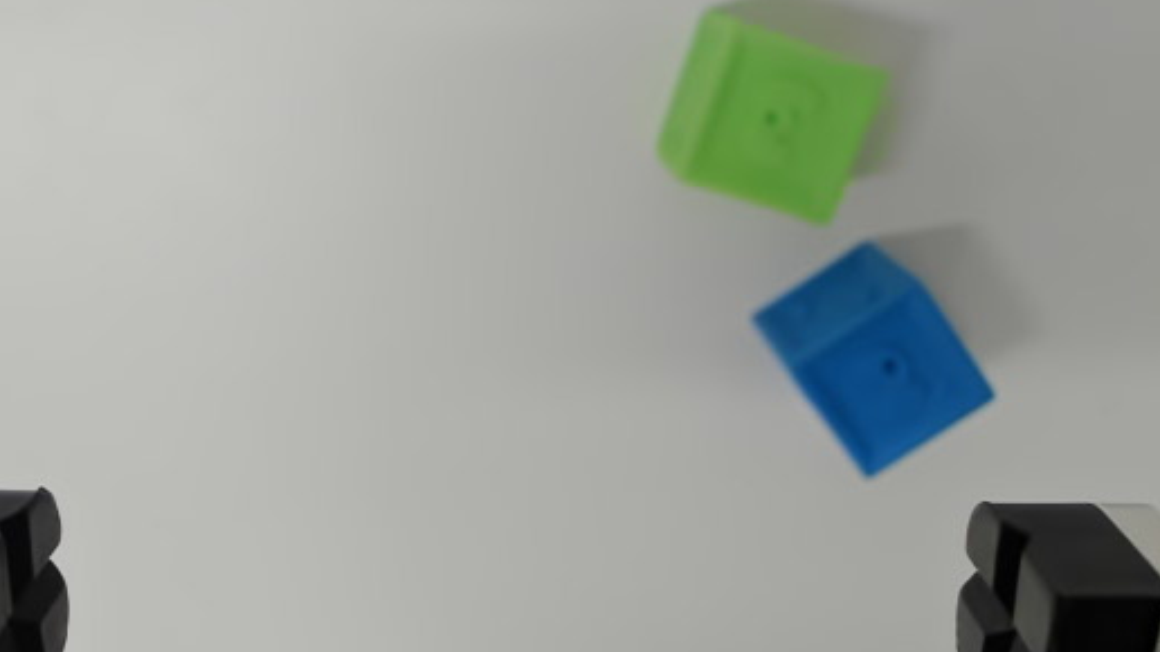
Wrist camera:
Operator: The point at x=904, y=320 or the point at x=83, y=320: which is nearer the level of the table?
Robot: the point at x=83, y=320
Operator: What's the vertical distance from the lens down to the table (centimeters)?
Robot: about 41.9 cm
